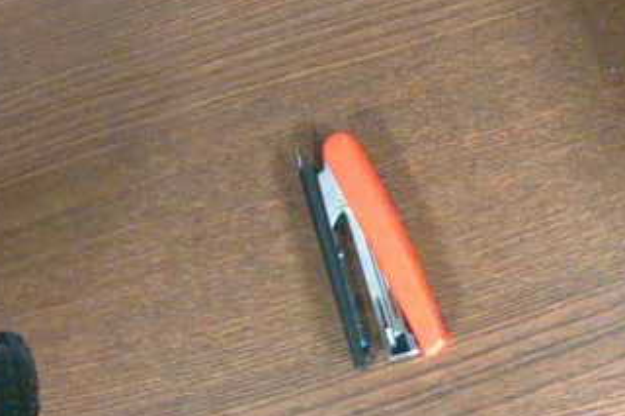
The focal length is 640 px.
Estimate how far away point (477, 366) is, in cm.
27.2
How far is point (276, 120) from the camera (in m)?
0.319
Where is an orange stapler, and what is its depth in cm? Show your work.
Location: (344, 194)
Edges: (337, 133), (403, 357)
Span in the image = √((403 - 337)² + (357 - 133)²) = 234 px
Physical span ≈ 10.0 cm
Depth = focal length · physical span / span in the image = 640 · 10.0 / 234 = 27.4 cm
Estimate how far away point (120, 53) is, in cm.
34.6
